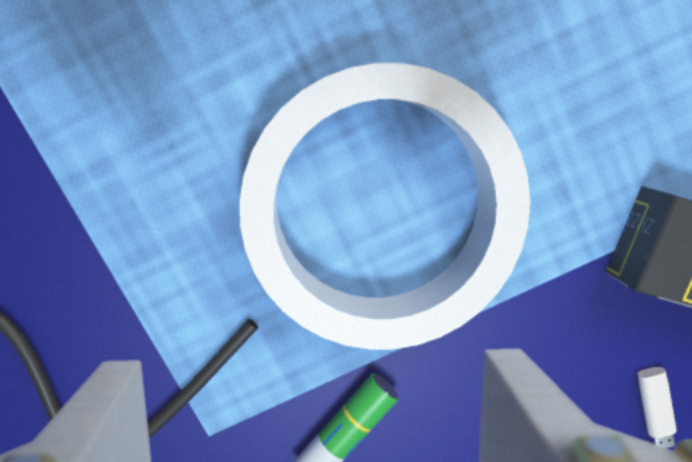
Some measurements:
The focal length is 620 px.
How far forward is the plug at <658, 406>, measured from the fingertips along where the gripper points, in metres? Approx. 0.11 metres.
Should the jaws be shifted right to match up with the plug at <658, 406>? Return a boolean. true
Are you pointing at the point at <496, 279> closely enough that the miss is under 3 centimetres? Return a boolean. false
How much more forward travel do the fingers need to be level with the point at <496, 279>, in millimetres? It's 98 millimetres.
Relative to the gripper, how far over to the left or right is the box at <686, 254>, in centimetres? My estimate is 13 centimetres right.
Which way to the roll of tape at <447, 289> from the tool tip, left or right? It's right for the roll of tape at <447, 289>.
